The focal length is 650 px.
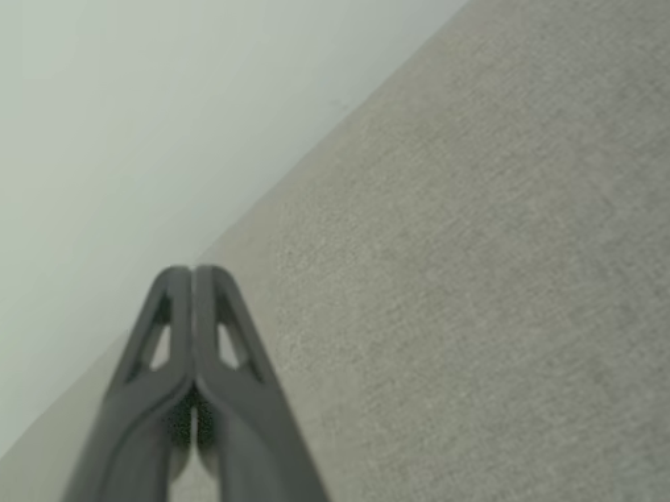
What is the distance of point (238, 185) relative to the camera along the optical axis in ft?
2.207

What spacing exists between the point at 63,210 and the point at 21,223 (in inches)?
2.21

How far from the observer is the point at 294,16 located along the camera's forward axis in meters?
0.579

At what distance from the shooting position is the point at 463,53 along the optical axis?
0.379 meters

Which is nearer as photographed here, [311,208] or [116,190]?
[311,208]

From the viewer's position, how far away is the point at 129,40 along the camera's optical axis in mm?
572

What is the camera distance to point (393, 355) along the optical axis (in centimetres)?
27.9

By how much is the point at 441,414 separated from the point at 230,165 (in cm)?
46.1

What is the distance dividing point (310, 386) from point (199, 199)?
41.1 centimetres

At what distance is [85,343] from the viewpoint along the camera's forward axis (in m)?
0.785

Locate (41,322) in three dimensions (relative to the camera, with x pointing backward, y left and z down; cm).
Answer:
(-76.1, 36.8, 9.1)

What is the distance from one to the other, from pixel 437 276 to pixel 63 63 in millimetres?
456

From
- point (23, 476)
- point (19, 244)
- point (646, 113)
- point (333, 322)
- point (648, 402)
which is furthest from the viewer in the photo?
point (19, 244)

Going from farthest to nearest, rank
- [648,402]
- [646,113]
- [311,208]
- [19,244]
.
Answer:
[19,244]
[311,208]
[646,113]
[648,402]

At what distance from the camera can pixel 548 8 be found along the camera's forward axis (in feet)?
1.110

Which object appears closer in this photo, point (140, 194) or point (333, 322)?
point (333, 322)

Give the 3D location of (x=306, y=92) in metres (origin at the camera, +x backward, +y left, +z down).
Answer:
(-0.622, 0.028, -0.152)

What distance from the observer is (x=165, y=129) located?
0.626 metres

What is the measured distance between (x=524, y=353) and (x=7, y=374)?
30.69 inches

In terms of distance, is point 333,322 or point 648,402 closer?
point 648,402

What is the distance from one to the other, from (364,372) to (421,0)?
0.407 metres

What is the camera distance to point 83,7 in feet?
1.799

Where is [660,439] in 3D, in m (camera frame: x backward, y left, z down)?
(-0.192, -0.085, 0.050)
